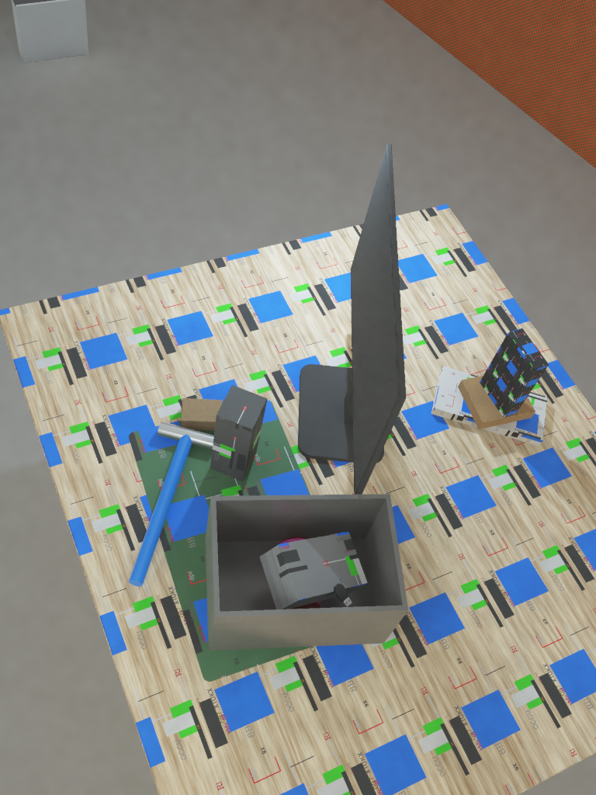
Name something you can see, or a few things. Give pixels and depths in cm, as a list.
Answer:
- box (237, 432): 144.3 cm

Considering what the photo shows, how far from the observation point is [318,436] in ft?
5.388

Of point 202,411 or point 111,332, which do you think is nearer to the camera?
point 202,411

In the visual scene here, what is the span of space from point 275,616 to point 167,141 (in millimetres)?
2527

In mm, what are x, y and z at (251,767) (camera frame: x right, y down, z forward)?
(-73, 575, 1307)

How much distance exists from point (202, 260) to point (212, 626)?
194.5cm

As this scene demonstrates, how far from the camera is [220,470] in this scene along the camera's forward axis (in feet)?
5.158

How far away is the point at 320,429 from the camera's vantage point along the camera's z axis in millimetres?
1652

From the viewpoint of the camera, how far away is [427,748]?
4.466 feet

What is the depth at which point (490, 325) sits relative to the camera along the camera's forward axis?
1877 millimetres

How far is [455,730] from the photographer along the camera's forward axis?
138.3 centimetres

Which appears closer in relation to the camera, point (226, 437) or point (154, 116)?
point (226, 437)

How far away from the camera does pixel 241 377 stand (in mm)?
1704

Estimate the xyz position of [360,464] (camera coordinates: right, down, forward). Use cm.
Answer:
(10.4, 11.2, 140.4)

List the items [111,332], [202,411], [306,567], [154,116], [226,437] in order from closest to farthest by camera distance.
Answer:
[306,567] → [226,437] → [202,411] → [111,332] → [154,116]

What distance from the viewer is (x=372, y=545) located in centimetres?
149.5

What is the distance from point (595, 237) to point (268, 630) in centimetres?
263.1

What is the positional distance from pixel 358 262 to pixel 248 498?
20.98 inches
